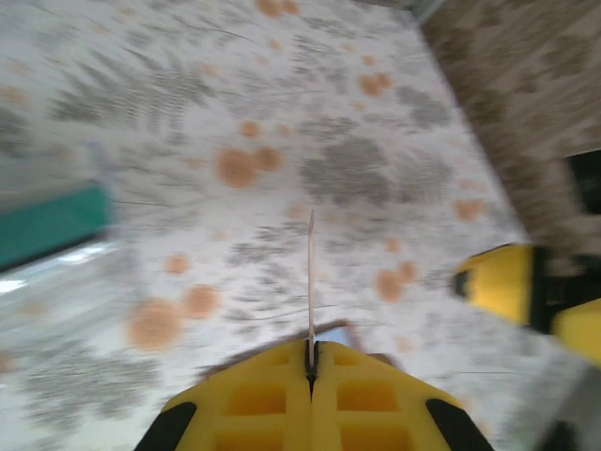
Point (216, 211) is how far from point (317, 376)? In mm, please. 297 mm
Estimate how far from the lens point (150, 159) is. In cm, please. 33.8 cm
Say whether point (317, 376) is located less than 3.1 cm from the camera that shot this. No
